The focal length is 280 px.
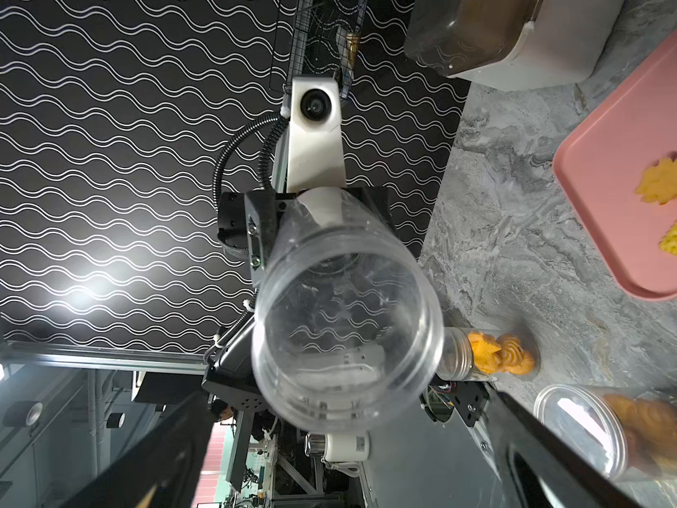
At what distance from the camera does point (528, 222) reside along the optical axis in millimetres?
422

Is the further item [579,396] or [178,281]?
[178,281]

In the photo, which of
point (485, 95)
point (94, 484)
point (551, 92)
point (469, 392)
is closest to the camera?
point (94, 484)

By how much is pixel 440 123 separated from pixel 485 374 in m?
0.56

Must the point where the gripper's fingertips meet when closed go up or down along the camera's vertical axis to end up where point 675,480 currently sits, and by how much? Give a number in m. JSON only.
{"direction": "down", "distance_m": 0.136}

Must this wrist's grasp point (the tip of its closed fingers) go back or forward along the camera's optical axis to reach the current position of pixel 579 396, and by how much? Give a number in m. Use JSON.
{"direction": "forward", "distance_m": 0.124}

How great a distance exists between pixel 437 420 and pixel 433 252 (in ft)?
1.09

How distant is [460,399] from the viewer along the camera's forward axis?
498mm

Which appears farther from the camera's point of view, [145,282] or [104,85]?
[145,282]

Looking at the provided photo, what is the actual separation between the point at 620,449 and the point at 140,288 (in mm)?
843

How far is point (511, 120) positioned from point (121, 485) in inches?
24.03

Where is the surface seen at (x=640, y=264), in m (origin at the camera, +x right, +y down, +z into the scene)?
(0.314, 0.011, 0.279)

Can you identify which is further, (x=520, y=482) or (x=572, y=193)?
(x=572, y=193)

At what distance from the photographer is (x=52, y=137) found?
1.917 ft

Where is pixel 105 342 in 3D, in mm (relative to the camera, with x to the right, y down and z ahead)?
(-571, 202, 729)

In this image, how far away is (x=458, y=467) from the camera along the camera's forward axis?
49.0cm

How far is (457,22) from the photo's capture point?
317mm

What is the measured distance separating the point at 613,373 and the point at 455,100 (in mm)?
622

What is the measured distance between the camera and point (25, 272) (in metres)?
0.65

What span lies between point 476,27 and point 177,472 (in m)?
0.43

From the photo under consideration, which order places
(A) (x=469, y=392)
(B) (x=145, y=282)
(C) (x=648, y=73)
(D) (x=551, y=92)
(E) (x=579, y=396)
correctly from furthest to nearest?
(B) (x=145, y=282) → (A) (x=469, y=392) → (D) (x=551, y=92) → (C) (x=648, y=73) → (E) (x=579, y=396)

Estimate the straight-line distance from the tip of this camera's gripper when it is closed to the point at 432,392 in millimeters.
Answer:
531

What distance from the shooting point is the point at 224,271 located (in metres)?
0.72

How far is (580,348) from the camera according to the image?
1.071 ft

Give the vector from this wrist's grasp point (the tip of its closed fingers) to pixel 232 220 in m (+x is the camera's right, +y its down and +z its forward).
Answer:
(-0.112, -0.081, 0.195)

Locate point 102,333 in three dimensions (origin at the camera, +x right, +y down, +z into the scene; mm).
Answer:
(-572, 180, 721)

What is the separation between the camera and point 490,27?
0.32 m
